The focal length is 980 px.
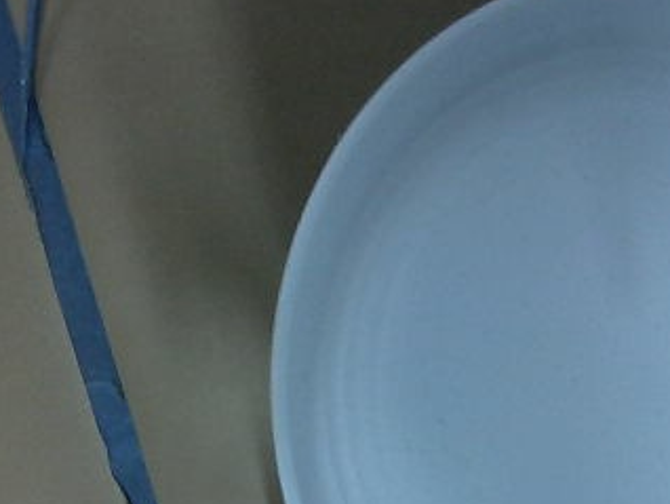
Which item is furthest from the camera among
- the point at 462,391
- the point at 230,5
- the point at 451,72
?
the point at 230,5

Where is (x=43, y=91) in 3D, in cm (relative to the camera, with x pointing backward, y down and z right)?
(-27.2, -4.1, -7.6)

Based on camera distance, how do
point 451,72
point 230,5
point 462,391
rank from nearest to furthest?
point 451,72
point 462,391
point 230,5

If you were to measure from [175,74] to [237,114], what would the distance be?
0.061 feet

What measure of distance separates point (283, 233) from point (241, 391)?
0.05 metres

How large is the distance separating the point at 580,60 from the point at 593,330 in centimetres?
6.8

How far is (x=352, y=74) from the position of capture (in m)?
0.27

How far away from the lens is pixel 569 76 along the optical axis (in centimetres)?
23.5

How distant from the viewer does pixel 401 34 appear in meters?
0.27

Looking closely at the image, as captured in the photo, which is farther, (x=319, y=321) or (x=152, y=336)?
(x=152, y=336)

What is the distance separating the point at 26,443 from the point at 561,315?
0.15m

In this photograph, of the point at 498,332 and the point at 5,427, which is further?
the point at 5,427

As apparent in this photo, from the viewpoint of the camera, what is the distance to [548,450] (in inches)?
9.83

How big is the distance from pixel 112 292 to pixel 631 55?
0.15m

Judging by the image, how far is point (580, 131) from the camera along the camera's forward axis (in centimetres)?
24.3

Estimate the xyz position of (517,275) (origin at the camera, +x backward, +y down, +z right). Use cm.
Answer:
(-24.7, 0.6, 4.6)

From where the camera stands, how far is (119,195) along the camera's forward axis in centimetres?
27.4

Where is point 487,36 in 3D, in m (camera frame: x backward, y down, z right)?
(-0.217, -0.047, 0.034)

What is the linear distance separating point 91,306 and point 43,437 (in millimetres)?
40

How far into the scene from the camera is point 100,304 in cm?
27.7

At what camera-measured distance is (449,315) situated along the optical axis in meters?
0.24

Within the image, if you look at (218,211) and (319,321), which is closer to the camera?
(319,321)

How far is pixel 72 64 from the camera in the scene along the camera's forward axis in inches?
10.67
